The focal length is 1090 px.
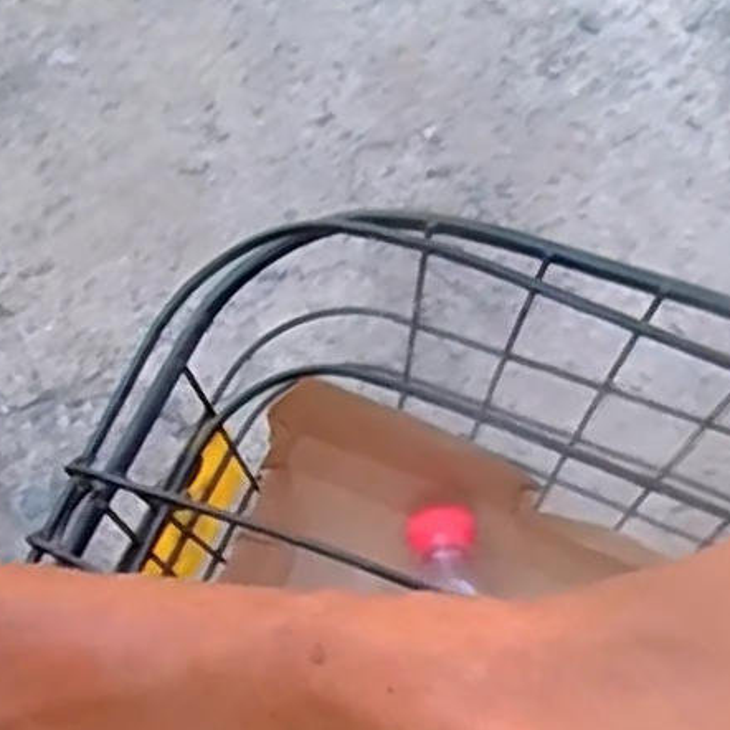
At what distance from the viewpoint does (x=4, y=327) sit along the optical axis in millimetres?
1178

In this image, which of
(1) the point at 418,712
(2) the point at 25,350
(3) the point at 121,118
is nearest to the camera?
(1) the point at 418,712

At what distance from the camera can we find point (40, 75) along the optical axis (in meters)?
1.333

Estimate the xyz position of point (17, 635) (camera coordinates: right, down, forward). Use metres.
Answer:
(-0.085, 0.066, 0.268)

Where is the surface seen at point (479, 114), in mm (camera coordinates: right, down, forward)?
(139, -305, 1327)

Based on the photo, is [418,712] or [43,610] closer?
[418,712]

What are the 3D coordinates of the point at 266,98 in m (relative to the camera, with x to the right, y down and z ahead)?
(-0.120, -0.326, 1.321)

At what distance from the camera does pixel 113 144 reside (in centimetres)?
129.9

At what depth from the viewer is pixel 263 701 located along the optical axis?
0.248m

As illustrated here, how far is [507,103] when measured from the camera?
4.388 feet

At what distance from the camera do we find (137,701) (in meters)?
0.258

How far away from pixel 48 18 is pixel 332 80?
379mm

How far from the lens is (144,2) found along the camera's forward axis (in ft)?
4.565

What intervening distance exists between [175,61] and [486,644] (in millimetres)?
1232

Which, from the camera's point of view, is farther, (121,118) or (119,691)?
(121,118)

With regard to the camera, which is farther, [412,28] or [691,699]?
[412,28]

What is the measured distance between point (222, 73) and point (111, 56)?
0.144 m

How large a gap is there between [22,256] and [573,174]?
650 mm

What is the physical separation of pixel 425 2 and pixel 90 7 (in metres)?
0.435

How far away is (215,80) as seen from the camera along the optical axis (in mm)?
1334

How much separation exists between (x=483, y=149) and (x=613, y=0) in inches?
11.46

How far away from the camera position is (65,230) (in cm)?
123.5

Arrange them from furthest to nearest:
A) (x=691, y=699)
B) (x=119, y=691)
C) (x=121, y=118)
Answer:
(x=121, y=118)
(x=119, y=691)
(x=691, y=699)
